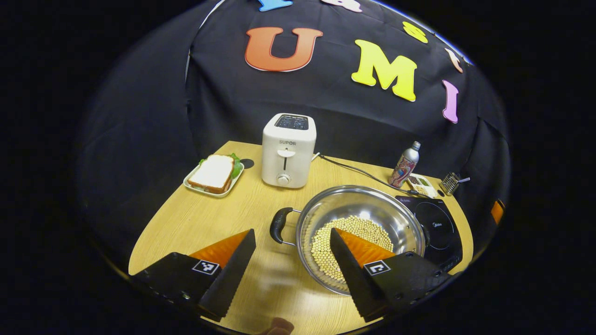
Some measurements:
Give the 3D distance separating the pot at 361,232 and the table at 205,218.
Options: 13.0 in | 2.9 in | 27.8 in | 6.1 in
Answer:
13.0 in
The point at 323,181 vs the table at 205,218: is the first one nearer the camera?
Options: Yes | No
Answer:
No
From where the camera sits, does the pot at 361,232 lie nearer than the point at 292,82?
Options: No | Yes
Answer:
Yes
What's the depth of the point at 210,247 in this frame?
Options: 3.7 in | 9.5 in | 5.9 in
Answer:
3.7 in
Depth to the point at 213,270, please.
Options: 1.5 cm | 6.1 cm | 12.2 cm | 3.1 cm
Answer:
6.1 cm
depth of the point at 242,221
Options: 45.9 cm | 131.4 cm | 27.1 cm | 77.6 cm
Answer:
27.1 cm
